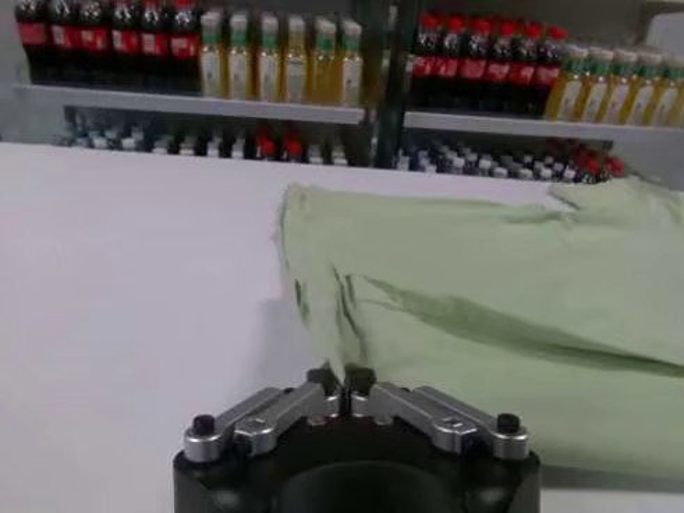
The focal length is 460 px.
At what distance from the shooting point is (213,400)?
9.05 inches

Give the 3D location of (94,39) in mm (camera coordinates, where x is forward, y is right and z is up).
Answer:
(1077, -601, 524)

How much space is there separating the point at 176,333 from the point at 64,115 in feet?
4.70

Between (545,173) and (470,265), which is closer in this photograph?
(470,265)

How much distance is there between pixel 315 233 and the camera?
399 mm

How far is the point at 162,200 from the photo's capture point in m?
0.43

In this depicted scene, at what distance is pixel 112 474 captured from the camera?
18.7 centimetres

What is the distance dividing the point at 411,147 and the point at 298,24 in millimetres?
522

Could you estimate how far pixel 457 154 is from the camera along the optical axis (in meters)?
1.45

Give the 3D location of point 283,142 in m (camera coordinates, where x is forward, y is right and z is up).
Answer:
(1.309, -0.169, 0.323)

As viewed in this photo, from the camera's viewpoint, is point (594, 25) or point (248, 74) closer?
point (248, 74)

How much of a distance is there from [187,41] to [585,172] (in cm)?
118.0

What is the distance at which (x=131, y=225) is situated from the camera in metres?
0.38

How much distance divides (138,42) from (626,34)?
154.3 cm

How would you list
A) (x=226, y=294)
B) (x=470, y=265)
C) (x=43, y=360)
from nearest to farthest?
(x=43, y=360)
(x=226, y=294)
(x=470, y=265)

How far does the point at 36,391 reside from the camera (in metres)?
0.22

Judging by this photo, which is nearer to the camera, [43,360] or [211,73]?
[43,360]

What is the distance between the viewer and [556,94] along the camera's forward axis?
4.324 ft

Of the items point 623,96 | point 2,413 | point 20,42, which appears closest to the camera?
point 2,413

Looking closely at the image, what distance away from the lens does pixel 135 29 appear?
1086 mm

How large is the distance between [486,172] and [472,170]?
0.04 metres

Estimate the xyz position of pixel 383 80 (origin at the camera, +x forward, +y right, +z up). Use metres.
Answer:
(1.125, 0.099, 0.425)

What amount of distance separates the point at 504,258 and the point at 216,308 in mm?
246
